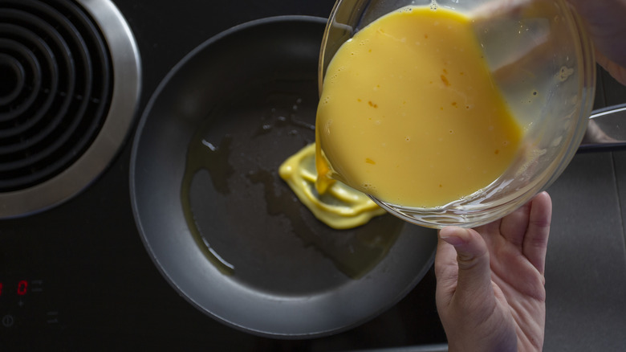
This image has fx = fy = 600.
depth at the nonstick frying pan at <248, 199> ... 526 mm
